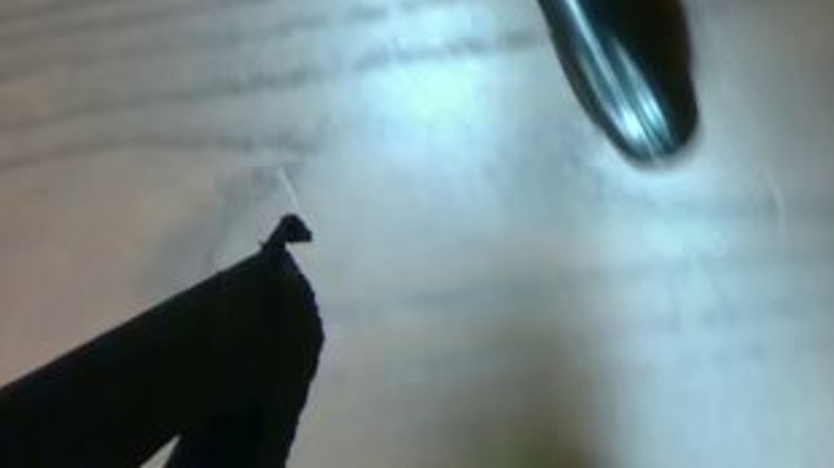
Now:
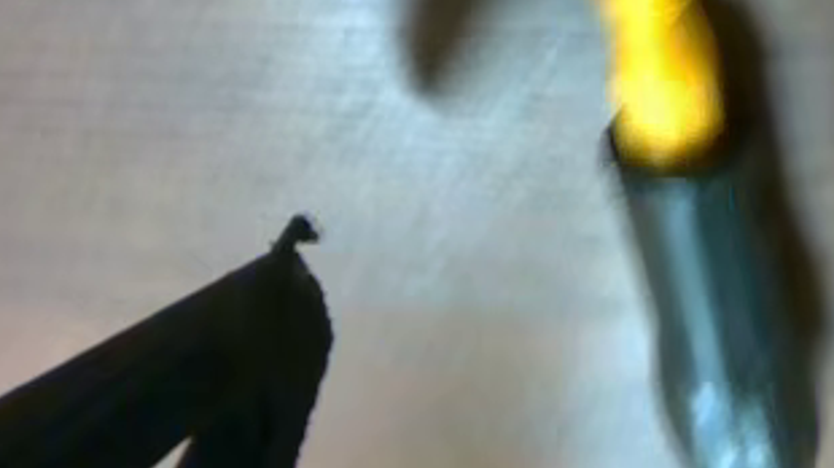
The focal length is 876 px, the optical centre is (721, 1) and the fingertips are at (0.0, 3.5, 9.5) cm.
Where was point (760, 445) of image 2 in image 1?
[647, 95]
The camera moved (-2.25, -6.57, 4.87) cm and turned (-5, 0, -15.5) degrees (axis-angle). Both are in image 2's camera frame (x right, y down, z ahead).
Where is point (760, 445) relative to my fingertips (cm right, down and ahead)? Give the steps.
Same point in image 1: (647, 95)
Lens distortion: small
Corrected for the turn = (647, 95) rotated by (5, 0, 15.5) degrees = (635, -4)
Disparity in y = -4 - 445 = -449 px
Pixels from centre = -4 - 1 = -5 px
Depth = (focal length * move down - pixels from centre * move ahead) / disparity = (876 * (-6.57) - (-5) * 4.87) / (-449) = (-5755.32 - (-24.35)) / (-449) = -5730.97 / (-449) = 12.8 cm
Right of the camera = (x - centre x) * depth / focal length = (760 - 721) * 12.8 / 876 = 0.6 cm
Down from the camera = (y - centre y) * depth / focal length = (445 - 1) * 12.8 / 876 = 6.5 cm
From the fingertips = (right, down, depth) - fingertips = (0.6, 6.5, 12.8) - (0.0, 3.5, 9.5) = (0.6, 3.0, 3.3) cm
Between the fingers? no
